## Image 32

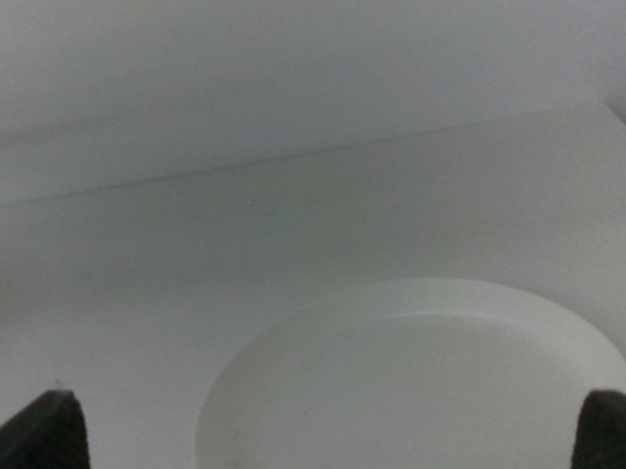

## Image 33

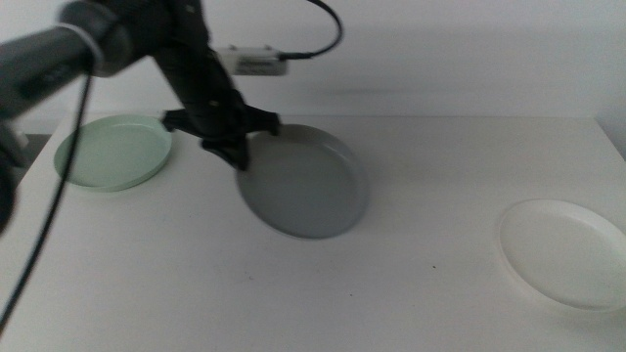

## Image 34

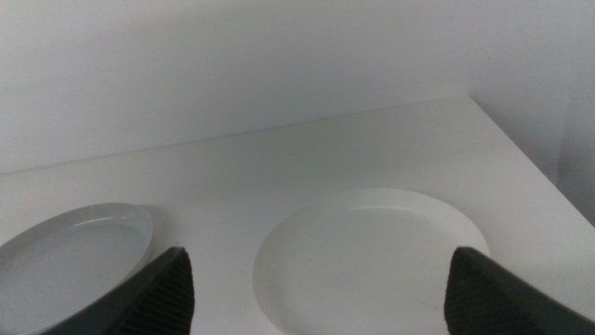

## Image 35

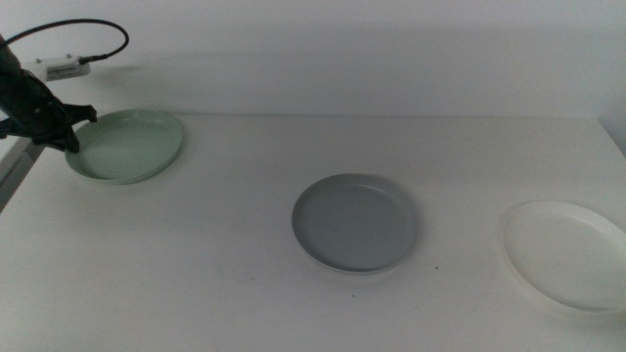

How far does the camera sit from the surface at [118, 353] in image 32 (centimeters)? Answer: 43.7 centimetres
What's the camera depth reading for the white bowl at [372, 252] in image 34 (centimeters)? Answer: 35.9 centimetres
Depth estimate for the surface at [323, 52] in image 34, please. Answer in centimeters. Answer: 58.5 centimetres
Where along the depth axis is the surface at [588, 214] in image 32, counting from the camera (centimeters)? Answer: 48.7 centimetres
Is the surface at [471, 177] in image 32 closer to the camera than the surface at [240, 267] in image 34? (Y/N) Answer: N
